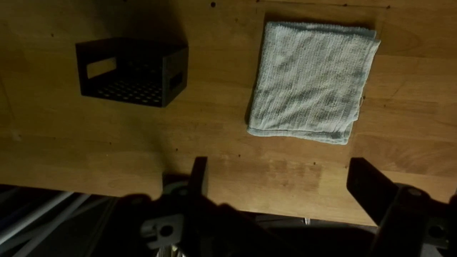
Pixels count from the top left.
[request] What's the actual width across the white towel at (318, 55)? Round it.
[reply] 19 centimeters
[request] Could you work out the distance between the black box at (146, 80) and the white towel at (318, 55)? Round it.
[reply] 31 centimeters
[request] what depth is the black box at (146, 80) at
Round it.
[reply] 48 centimeters
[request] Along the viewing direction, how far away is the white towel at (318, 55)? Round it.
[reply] 47 centimeters
